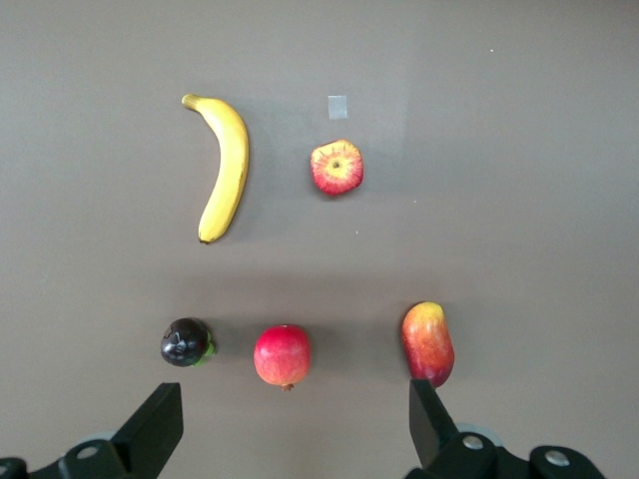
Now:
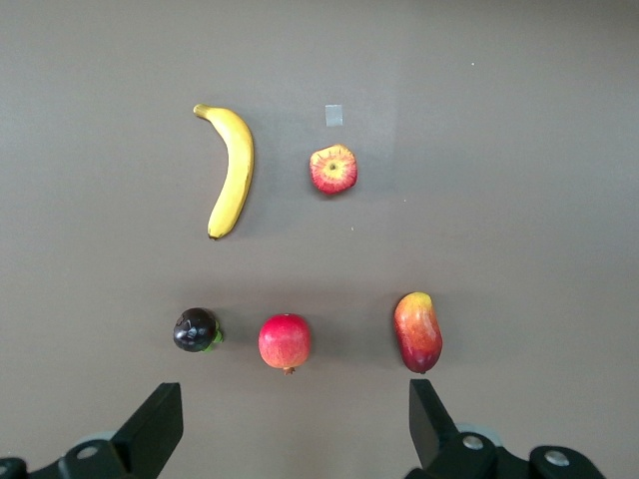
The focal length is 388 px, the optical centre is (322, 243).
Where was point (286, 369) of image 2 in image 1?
[284, 386]
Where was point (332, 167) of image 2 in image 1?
[336, 165]
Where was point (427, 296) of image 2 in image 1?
[439, 307]
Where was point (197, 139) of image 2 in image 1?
[186, 133]
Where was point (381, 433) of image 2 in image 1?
[387, 451]
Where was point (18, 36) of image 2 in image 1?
out of view
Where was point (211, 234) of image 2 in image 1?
[201, 237]
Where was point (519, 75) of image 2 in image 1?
[543, 63]
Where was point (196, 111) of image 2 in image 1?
[184, 101]
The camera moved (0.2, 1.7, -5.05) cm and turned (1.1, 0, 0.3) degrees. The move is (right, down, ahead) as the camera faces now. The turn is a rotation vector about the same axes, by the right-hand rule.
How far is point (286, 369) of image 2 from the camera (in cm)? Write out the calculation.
Same point in image 1: (284, 386)
Lens distortion: small
Corrected for the turn = (284, 386) rotated by (-1.1, 0, -0.3) degrees = (284, 395)
Parallax in y = 395 - 369 = 26 px
Pixels from centre = 395 - 243 = 152 px
Depth = (focal length * move down - pixels from centre * move ahead) / parallax = (388 * 1.7 - 152 * (-5.05)) / 26 = (659.6 - (-767.6)) / 26 = 1427.2 / 26 = 54.9 cm
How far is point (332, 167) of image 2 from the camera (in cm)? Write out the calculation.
Same point in image 1: (336, 165)
Lens distortion: small
Corrected for the turn = (336, 165) rotated by (-1.1, 0, -0.3) degrees = (336, 173)
Parallax in y = 173 - 167 = 6 px, too small to triangulate
Depth by eye ~ 51.3 cm
